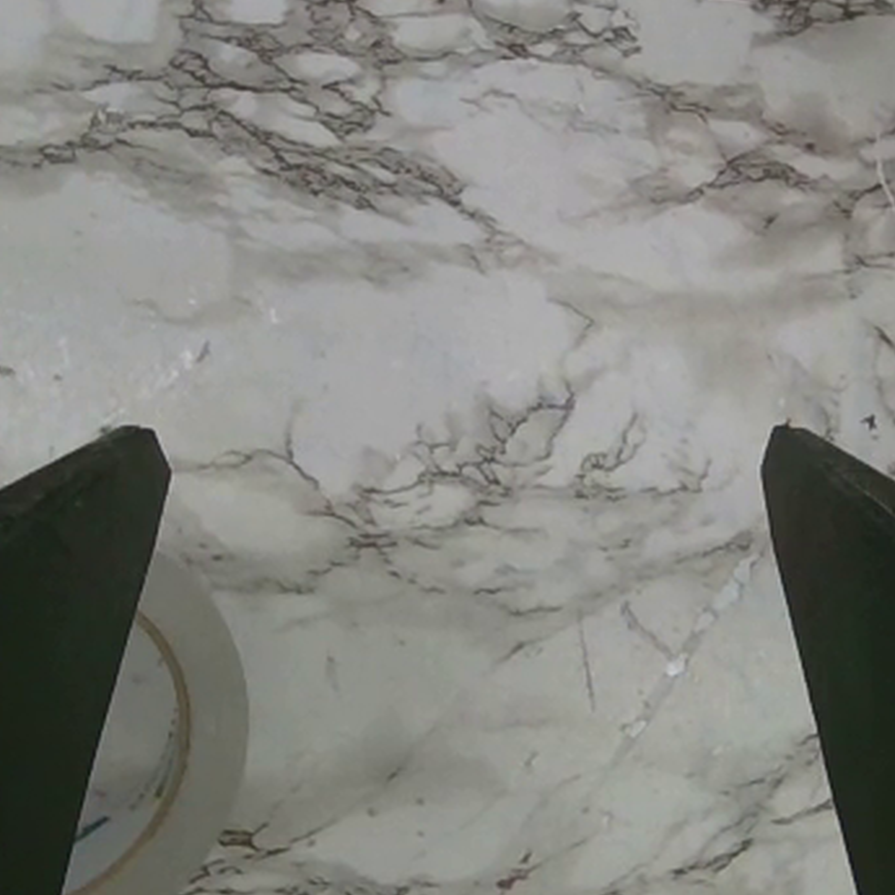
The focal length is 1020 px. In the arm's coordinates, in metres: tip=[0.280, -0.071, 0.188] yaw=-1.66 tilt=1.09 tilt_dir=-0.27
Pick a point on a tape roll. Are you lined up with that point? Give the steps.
Tape roll: pixel (151, 821)
Going straight down, the gripper lands at: (299, 485)
Offset right in the image ≈ -0.039 m
Offset up in the image ≈ -0.084 m
Image right, in the arm's axes = (cos(yaw), sin(yaw)) = (cos(-1.66), sin(-1.66)) = (-0.089, -0.996)
Image up, in the arm's axes = (-sin(yaw), cos(yaw)) = (0.996, -0.089)
Move = offset right × image right + offset up × image up = -0.039 × (-0.089, -0.996) + (-0.084) × (0.996, -0.089) = (-0.080, 0.046) m
Target = tip + move = (0.280, -0.071) + (-0.080, 0.046) = (0.200, -0.025) m
Distance to move = √((-0.080)² + 0.046²) = 0.092 m
Lined up (within 0.02 m)? 0.092 ≥ 0.02, so no
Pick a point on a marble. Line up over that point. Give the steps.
Marble: pixel (302, 99)
Going straight down, the gripper lands at: (299, 485)
Offset right in the image ≈ -0.005 m
Offset up in the image ≈ 0.123 m
Image right, in the arm's axes = (cos(yaw), sin(yaw)) = (cos(-1.66), sin(-1.66)) = (-0.089, -0.996)
Image up, in the arm's axes = (-sin(yaw), cos(yaw)) = (0.996, -0.089)
Move = offset right × image right + offset up × image up = -0.005 × (-0.089, -0.996) + 0.123 × (0.996, -0.089) = (0.123, -0.006) m
Target = tip + move = (0.280, -0.071) + (0.123, -0.006) = (0.403, -0.077) m
Distance to move = √(0.123² + (-0.006)²) = 0.123 m
Lined up to begin with (within 0.02 m)? 0.123 ≥ 0.02, so no
